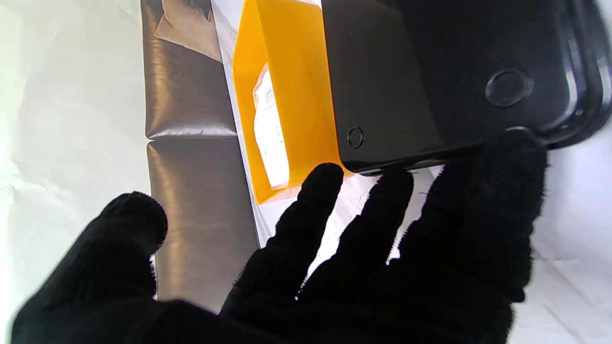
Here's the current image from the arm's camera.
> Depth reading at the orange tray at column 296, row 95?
Roughly 185 mm.
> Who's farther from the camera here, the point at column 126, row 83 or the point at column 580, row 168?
The point at column 126, row 83.
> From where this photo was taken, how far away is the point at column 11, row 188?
Roughly 401 mm.
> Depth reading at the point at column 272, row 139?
Roughly 230 mm.
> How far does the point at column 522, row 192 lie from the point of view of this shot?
Roughly 75 mm.
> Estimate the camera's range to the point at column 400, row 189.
Roughly 128 mm.
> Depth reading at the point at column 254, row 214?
Roughly 540 mm.
